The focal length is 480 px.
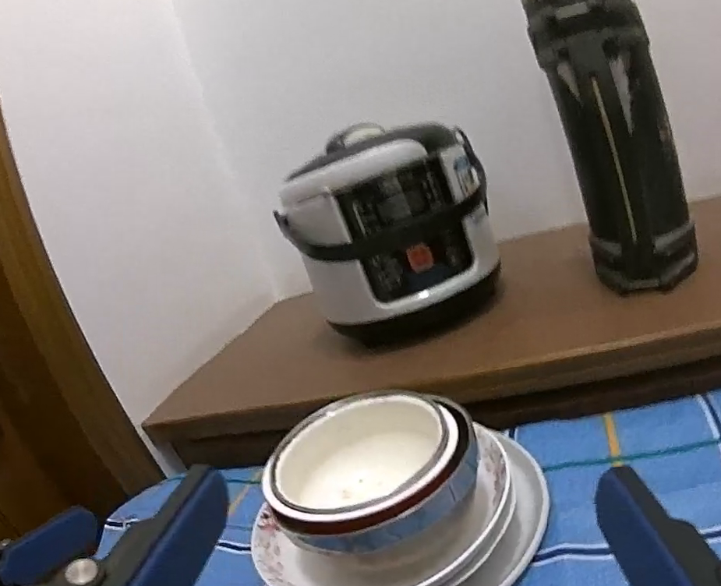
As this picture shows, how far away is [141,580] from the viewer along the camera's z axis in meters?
0.068

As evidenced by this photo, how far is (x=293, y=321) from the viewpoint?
715 millimetres

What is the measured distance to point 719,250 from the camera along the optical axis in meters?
0.405

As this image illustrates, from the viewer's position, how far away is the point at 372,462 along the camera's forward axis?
0.287 meters

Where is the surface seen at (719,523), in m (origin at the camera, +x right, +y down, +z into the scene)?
(0.200, 0.126, 0.187)

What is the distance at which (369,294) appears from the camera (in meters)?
0.458

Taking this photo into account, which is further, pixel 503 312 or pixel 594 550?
pixel 503 312

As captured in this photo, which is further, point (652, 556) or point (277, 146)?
point (277, 146)

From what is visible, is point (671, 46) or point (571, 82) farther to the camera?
point (671, 46)

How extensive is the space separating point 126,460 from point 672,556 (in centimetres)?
58.1

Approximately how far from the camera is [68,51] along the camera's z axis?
523mm

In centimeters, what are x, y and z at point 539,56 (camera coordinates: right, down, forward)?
(16.1, -22.7, 38.7)

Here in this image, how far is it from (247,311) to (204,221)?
17.1 centimetres

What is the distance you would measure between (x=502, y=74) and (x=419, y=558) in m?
0.652

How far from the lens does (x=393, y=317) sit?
18.11 inches

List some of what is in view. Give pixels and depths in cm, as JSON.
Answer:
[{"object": "rice cooker", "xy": [390, 243], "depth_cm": 43.8}, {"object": "wooden sideboard", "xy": [579, 337], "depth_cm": 36.1}, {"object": "black flask", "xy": [610, 134], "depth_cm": 33.5}]

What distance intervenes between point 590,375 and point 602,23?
0.295 metres

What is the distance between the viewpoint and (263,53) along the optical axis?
2.436ft
